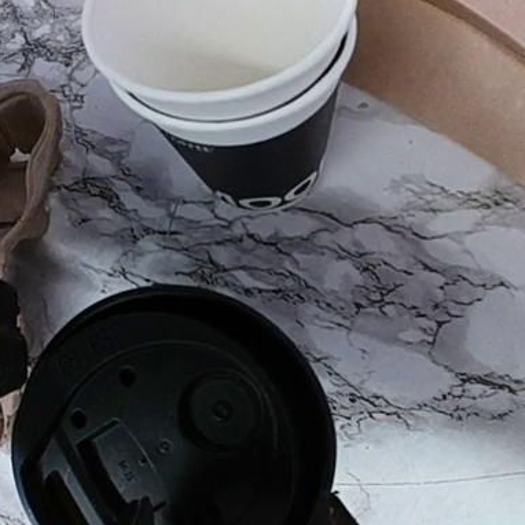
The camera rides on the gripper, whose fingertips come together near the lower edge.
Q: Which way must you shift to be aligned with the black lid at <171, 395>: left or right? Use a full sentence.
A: In this image, the black lid at <171, 395> sits on the gripper's left.
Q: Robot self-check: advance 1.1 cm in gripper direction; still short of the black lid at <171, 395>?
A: yes
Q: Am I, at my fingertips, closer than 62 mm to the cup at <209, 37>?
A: no
